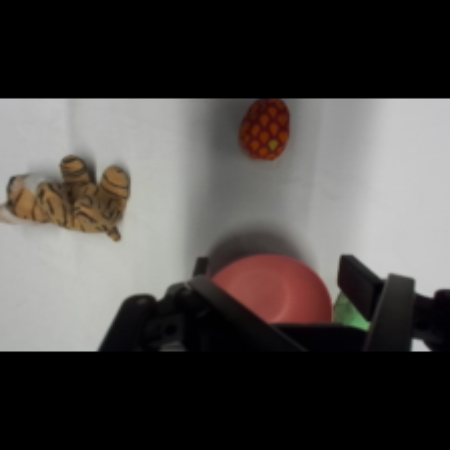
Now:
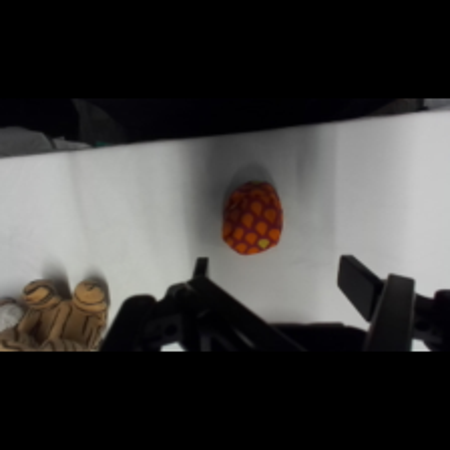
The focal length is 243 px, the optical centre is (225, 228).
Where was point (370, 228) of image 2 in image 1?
[356, 160]
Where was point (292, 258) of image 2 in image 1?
[290, 176]
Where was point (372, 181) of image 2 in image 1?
[362, 120]
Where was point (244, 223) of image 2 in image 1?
[260, 122]
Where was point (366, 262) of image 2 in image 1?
[349, 189]
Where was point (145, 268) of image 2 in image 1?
[166, 167]
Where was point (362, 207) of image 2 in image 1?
[352, 141]
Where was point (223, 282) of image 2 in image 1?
[231, 190]
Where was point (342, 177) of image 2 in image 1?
[339, 113]
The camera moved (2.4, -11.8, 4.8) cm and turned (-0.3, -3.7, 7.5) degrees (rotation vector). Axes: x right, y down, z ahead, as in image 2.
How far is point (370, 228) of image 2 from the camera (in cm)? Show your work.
Same point in image 1: (356, 160)
Lens distortion: small
Corrected for the turn = (356, 160) rotated by (0.3, 3.7, -7.5) degrees = (367, 138)
Parallax in y = 138 - 228 = -90 px
Pixels from centre = 138 - 228 = -90 px
Depth = (focal length × move down - pixels from centre × move ahead) / parallax = (243 × (-11.8) - (-90) × 4.8) / (-90) = (-2867.4 - (-432)) / (-90) = -2435.4 / (-90) = 27.1 cm
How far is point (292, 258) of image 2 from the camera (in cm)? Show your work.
Same point in image 1: (290, 176)
Lens distortion: small
Corrected for the turn = (290, 176) rotated by (0.3, 3.7, -7.5) degrees = (300, 164)
Parallax in y = 164 - 258 = -94 px
Pixels from centre = 164 - 228 = -64 px
Depth = (focal length × move down - pixels from centre × move ahead) / parallax = (243 × (-11.8) - (-64) × 4.8) / (-94) = (-2867.4 - (-307.2)) / (-94) = -2560.2 / (-94) = 27.2 cm
